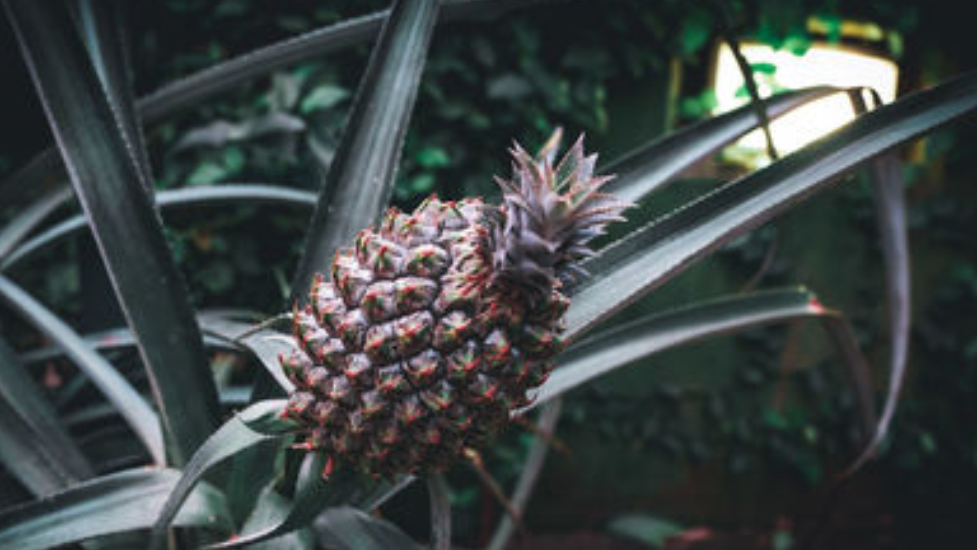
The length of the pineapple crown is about 7.5 centimeters.
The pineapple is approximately 11.5 centimeters in width.
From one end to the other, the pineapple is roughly 19.5 centimeters.
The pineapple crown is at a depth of 37.3 centimeters.
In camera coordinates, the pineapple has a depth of 39.8 centimeters.
